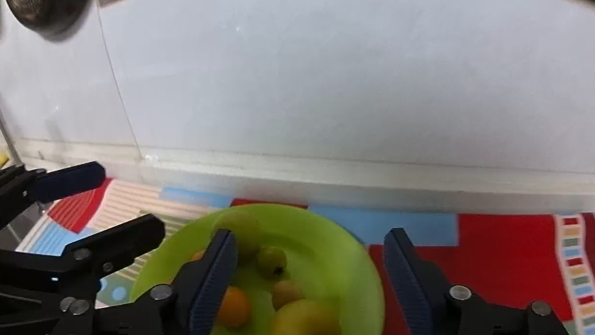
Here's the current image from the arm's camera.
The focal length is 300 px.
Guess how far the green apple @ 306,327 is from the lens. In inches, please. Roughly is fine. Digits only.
7

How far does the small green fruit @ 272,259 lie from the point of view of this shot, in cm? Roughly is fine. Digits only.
24

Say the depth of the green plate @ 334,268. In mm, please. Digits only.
246

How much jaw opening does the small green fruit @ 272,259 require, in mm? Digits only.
26

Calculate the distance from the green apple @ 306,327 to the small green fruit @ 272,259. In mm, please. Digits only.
81

